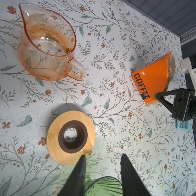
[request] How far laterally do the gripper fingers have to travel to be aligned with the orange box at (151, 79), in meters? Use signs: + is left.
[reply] -0.149
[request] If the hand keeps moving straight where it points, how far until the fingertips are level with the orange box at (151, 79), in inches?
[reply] 10.0
